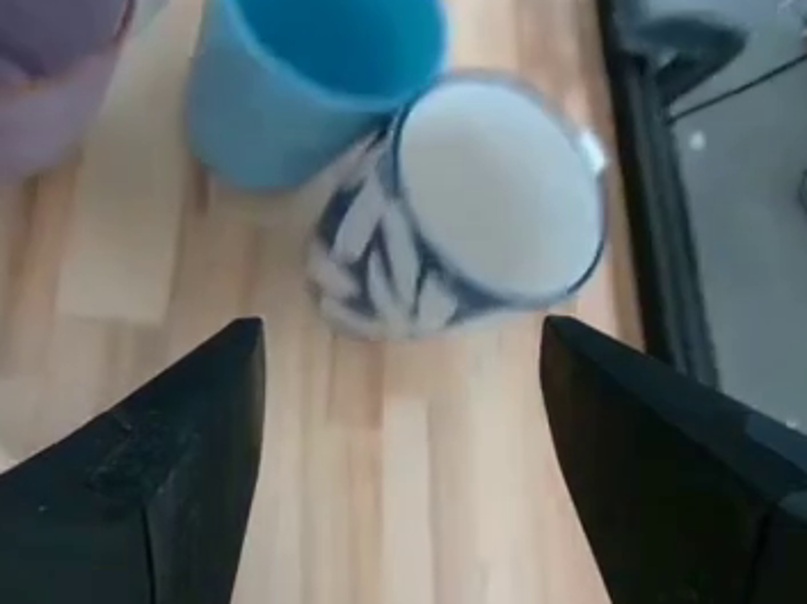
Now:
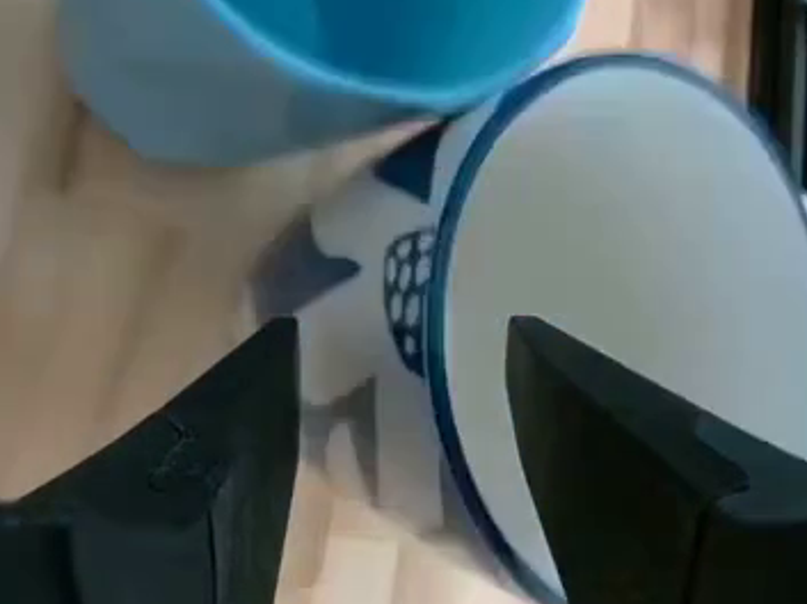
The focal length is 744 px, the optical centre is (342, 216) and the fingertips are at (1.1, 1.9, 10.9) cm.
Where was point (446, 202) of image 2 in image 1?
[393, 162]
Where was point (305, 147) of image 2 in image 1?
[331, 152]
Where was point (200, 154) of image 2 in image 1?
[274, 179]
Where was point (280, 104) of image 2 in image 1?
[319, 121]
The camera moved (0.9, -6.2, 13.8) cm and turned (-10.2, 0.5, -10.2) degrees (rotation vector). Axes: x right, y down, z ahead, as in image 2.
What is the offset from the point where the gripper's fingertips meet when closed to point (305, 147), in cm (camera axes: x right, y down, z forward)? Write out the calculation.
Same point in image 1: (331, 152)
Lens distortion: small
Corrected for the turn = (331, 152) rotated by (10.2, -0.5, 10.2) degrees = (348, 14)
Parallax in y = 14 − 147 = -133 px
Pixels from centre = 14 − 216 = -202 px
Depth = (focal length × move down − pixels from centre × move ahead) / parallax = (744 × (-6.2) − (-202) × 13.8) / (-133) = (-4612.8 − (-2787.6)) / (-133) = -1825.2 / (-133) = 13.7 cm
Right of the camera = (x − centre x) × depth / focal length = (305 − 342) × 13.7 / 744 = -0.7 cm
Down from the camera = (y − centre y) × depth / focal length = (147 − 216) × 13.7 / 744 = -1.3 cm
From the fingertips = (right, down, depth) − fingertips = (-0.7, -1.3, 13.7) − (1.1, 1.9, 10.9) = (-1.8, -3.2, 2.8) cm
Is that point where the fingertips would close? no
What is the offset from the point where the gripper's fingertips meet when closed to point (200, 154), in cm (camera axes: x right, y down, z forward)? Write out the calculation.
Same point in image 1: (274, 179)
Lens distortion: small
Corrected for the turn = (274, 179) rotated by (10.2, -0.5, 10.2) degrees = (285, 32)
Parallax in y = 32 − 154 = -122 px
Pixels from centre = 32 − 216 = -184 px
Depth = (focal length × move down − pixels from centre × move ahead) / parallax = (744 × (-6.2) − (-184) × 13.8) / (-122) = (-4612.8 − (-2539.2)) / (-122) = -2073.6 / (-122) = 17.0 cm
Right of the camera = (x − centre x) × depth / focal length = (200 − 342) × 17.0 / 744 = -3.2 cm
Down from the camera = (y − centre y) × depth / focal length = (154 − 216) × 17.0 / 744 = -1.4 cm
From the fingertips = (right, down, depth) − fingertips = (-3.2, -1.4, 17.0) − (1.1, 1.9, 10.9) = (-4.3, -3.3, 6.1) cm
Is that point where the fingertips would close? no
